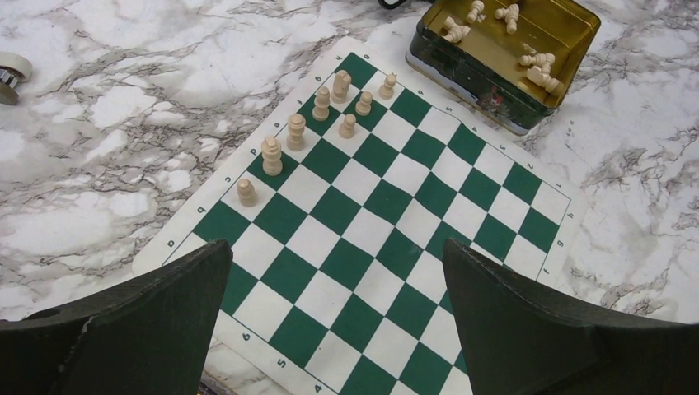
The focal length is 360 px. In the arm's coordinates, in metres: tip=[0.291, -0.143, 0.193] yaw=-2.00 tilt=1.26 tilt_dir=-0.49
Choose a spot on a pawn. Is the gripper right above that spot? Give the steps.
Pawn: at (363, 107)
Where the gripper would land: (310, 298)
Gap right in the image ≈ 0.047 m
Gap up in the image ≈ 0.194 m
Image right, in the arm's axes = (cos(yaw), sin(yaw)) = (cos(-2.00), sin(-2.00)) = (-0.416, -0.909)
Image up, in the arm's axes = (-sin(yaw), cos(yaw)) = (0.909, -0.416)
Move = gap right · image right + gap up · image up = 0.047 · (-0.416, -0.909) + 0.194 · (0.909, -0.416) = (0.157, -0.123) m
Target = tip + move = (0.291, -0.143) + (0.157, -0.123) = (0.448, -0.266) m
Length of the move = √(0.157² + (-0.123)²) = 0.199 m
Lined up (within 0.02 m)? 0.199 ≥ 0.02, so no
